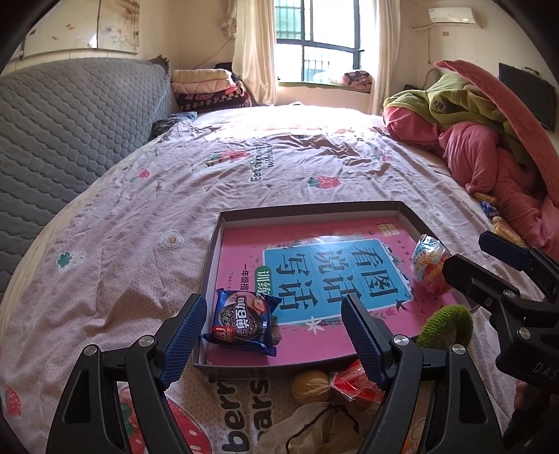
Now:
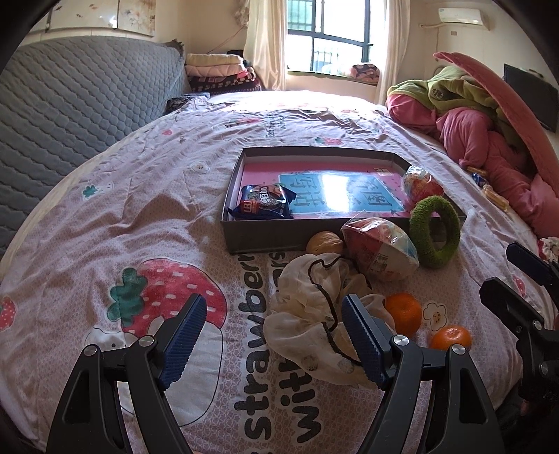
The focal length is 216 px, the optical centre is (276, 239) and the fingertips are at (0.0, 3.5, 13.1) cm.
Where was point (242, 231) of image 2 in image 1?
[217, 372]
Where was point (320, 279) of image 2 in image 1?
[298, 445]
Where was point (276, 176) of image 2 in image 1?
[260, 253]
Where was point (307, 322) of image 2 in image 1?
out of view
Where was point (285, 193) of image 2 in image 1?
[268, 304]
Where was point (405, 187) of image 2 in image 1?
[416, 269]
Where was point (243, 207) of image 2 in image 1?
[216, 335]
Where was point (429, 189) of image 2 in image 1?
[444, 278]
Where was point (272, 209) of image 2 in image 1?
[250, 339]
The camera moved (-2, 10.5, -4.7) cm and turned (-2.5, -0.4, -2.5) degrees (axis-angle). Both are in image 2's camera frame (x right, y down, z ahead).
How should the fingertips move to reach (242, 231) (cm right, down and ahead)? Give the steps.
Same point in image 1: (217, 372)
Lens distortion: too large to triangulate
Estimated depth ≈ 19.8 cm
Right of the camera = (x − centre x) × depth ÷ focal length = (242 − 276) × 19.8 ÷ 216 = -3.1 cm
Down from the camera = (y − centre y) × depth ÷ focal length = (231 − 239) × 19.8 ÷ 216 = -0.7 cm
From the fingertips = (right, down, depth) − fingertips = (-3.1, -0.7, 19.8) − (0.0, 3.5, 13.1) = (-3.1, -4.2, 6.7) cm
Between the fingers? no
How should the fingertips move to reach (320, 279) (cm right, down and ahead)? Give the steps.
Same point in image 1: (298, 445)
Lens distortion: too large to triangulate
Estimated depth ≈ 14.5 cm
Right of the camera = (x − centre x) × depth ÷ focal length = (320 − 276) × 14.5 ÷ 216 = 3.0 cm
Down from the camera = (y − centre y) × depth ÷ focal length = (279 − 239) × 14.5 ÷ 216 = 2.7 cm
From the fingertips = (right, down, depth) − fingertips = (3.0, 2.7, 14.5) − (0.0, 3.5, 13.1) = (3.0, -0.8, 1.4) cm
Between the fingers? no
